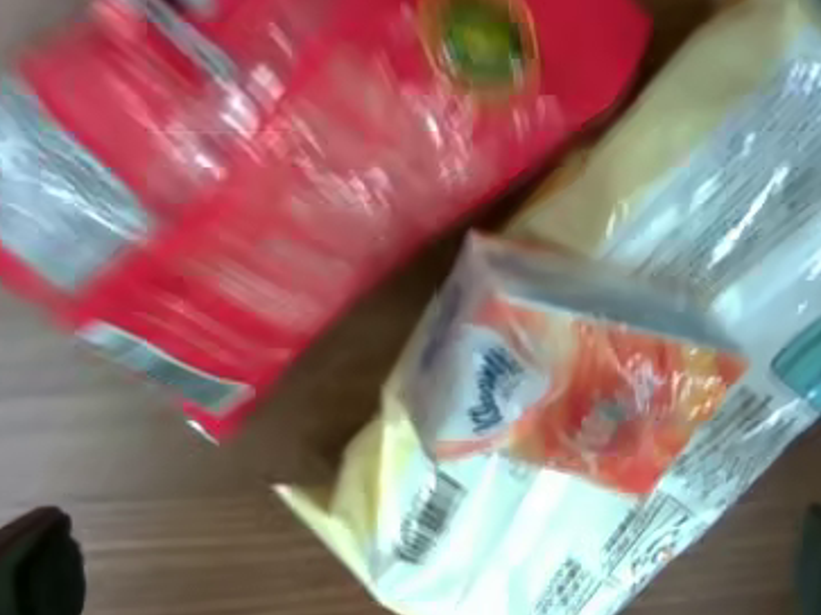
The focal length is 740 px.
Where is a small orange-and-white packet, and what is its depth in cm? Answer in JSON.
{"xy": [584, 387], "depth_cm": 17.2}
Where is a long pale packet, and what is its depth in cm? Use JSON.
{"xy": [799, 218], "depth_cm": 18.7}
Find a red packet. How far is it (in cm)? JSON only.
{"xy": [281, 150], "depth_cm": 14.6}
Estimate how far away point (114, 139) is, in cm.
14.0
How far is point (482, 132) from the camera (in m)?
0.16
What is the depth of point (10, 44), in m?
0.17
